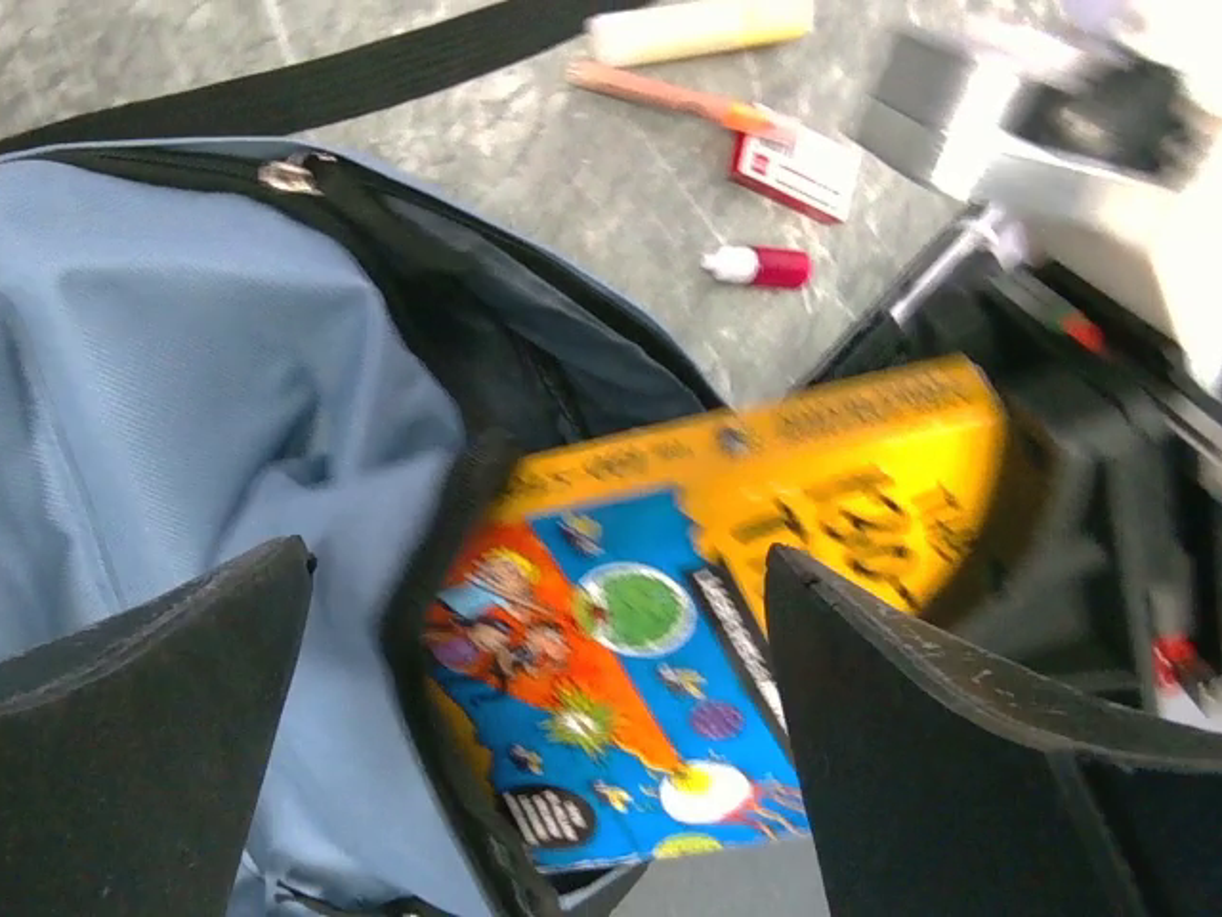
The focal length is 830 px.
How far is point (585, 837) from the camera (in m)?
0.246
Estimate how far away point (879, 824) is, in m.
0.095
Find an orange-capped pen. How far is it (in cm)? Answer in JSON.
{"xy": [747, 119], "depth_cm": 40.2}
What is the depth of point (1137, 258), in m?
0.144
